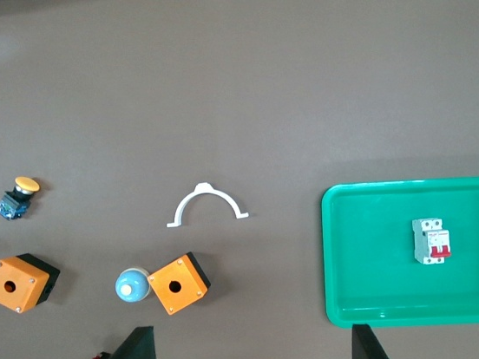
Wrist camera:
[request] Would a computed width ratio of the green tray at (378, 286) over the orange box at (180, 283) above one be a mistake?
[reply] No
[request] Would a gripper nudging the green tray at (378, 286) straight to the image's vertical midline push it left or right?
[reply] Left
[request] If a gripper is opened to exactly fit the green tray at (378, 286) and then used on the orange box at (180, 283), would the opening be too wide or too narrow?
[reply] Too wide
